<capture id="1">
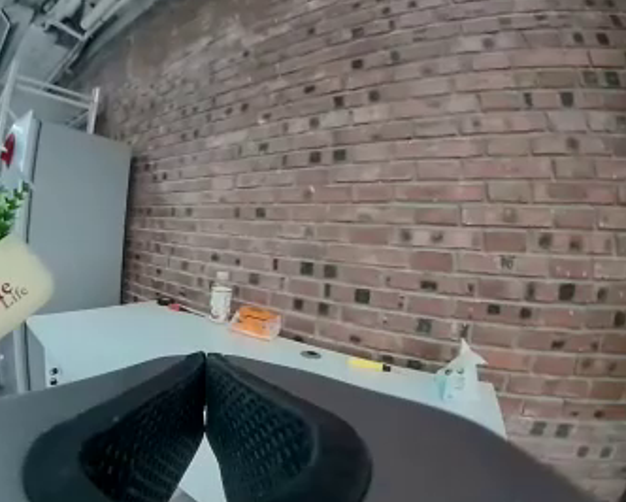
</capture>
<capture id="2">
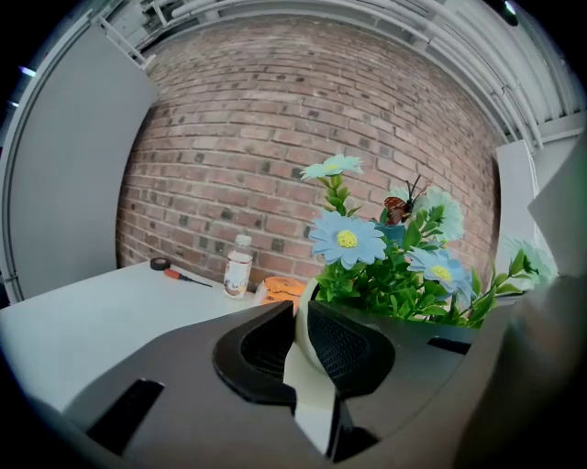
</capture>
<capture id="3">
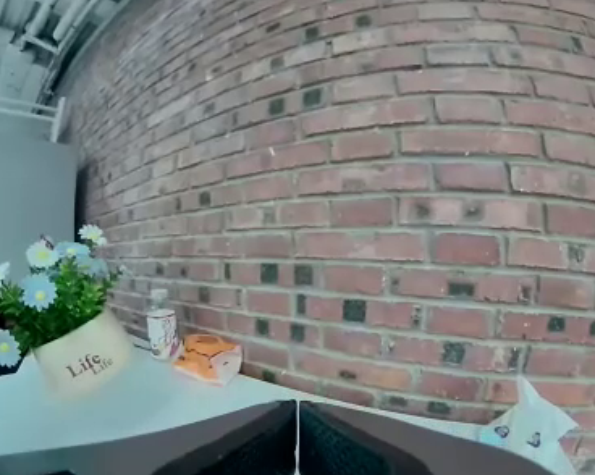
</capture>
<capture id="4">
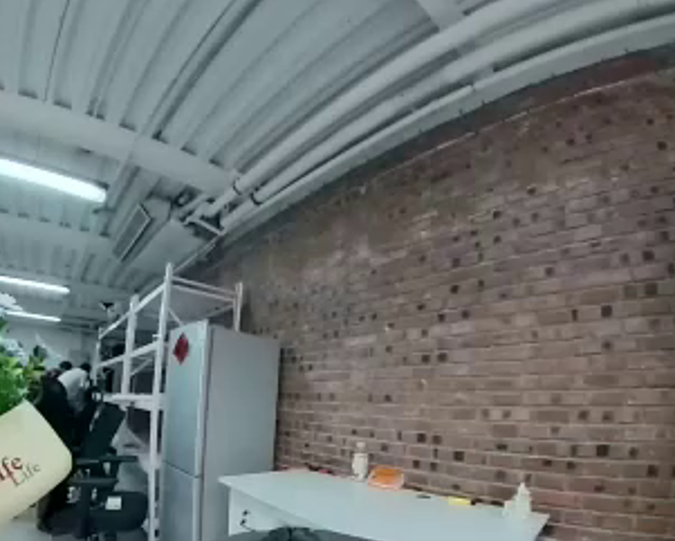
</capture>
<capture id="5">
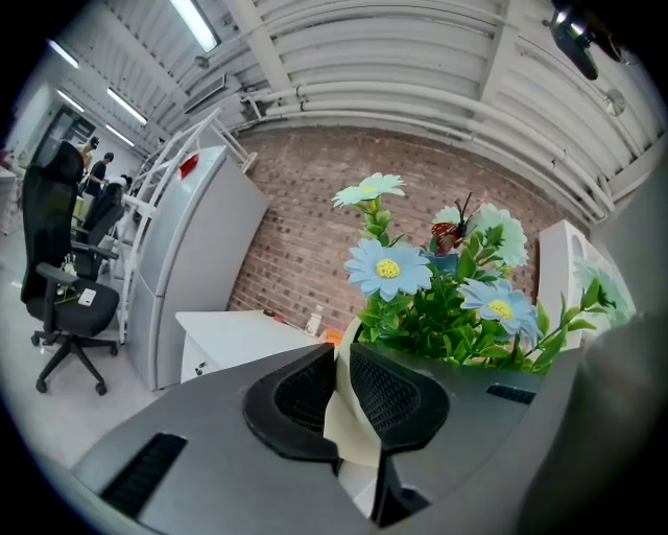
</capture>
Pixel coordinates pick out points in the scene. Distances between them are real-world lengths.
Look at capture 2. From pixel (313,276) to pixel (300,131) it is 478 millimeters.
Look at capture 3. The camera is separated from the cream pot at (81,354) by 193 millimeters.
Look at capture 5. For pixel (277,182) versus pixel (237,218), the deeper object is pixel (277,182).
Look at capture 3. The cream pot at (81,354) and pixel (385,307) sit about 431 millimeters from each other.
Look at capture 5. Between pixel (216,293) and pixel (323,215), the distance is 889 millimeters.
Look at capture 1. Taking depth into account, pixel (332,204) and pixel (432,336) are 459 millimeters apart.
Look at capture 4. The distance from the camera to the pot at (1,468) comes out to 157 millimeters.
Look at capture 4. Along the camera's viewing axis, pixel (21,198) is 2642 millimeters out.
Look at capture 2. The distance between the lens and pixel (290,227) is 422 millimeters.
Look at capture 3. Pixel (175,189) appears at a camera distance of 628 millimeters.
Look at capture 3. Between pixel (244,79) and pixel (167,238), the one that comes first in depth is pixel (244,79).
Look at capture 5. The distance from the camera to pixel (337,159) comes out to 1143 millimeters.
